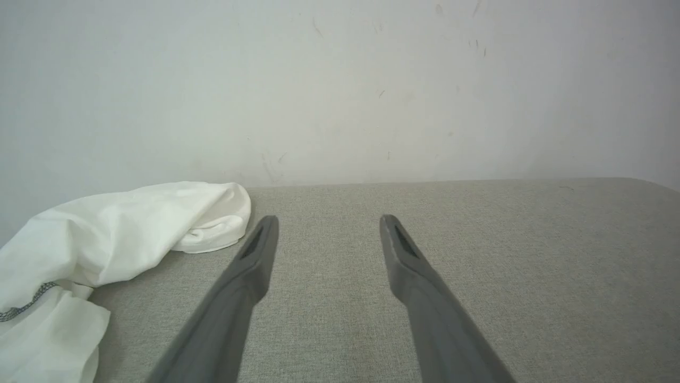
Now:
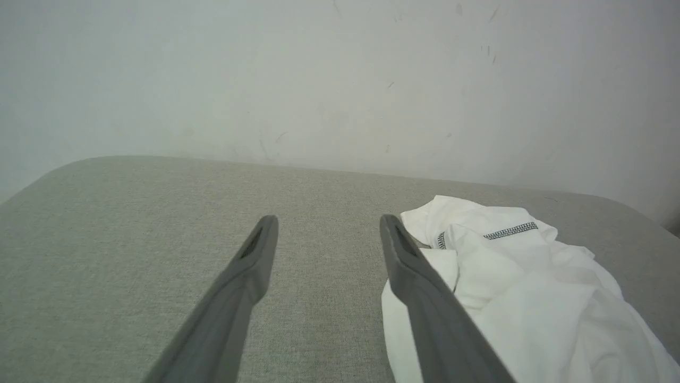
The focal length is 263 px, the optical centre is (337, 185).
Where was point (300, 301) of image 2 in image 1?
[290, 321]
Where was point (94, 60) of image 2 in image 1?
[105, 109]
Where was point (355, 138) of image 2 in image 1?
[355, 149]
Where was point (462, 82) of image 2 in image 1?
[455, 80]
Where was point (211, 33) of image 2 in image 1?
[204, 70]
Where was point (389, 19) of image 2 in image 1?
[370, 30]
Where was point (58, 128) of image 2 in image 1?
[81, 174]
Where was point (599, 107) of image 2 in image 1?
[609, 83]
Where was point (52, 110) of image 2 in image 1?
[74, 158]
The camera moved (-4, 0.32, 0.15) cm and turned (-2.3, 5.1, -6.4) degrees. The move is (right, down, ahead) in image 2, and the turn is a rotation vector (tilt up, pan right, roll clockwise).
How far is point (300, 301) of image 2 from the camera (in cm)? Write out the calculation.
In image 1: (290, 321)
Lens distortion: small
Corrected for the turn = (290, 321) rotated by (2.3, -5.1, 6.4) degrees = (252, 303)
Parallax in x = 252 - 300 = -48 px
Pixels from centre = 252 - 337 = -85 px
Depth = (focal length * move right - pixels from centre * move ahead) / parallax = (263 * (-4) - (-85) * 0.15) / (-48) = (-1052 - (-12.75)) / (-48) = -1039.25 / (-48) = 21.7 cm
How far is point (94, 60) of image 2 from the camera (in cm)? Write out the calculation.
In image 1: (105, 109)
Lens distortion: too large to triangulate
Depth by eye ~ 43.1 cm
